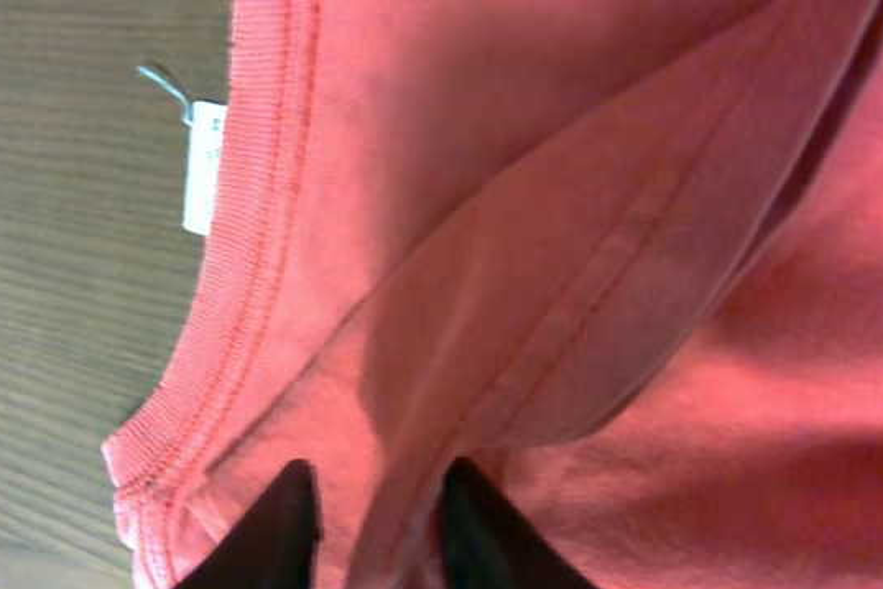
Left/right direction to push the white tag at <209, 112> to the salmon cotton T-shirt at <553, 265>: right.
The salmon cotton T-shirt at <553, 265> is the target; the vertical direction the white tag at <209, 112> needs to travel in the image is down.
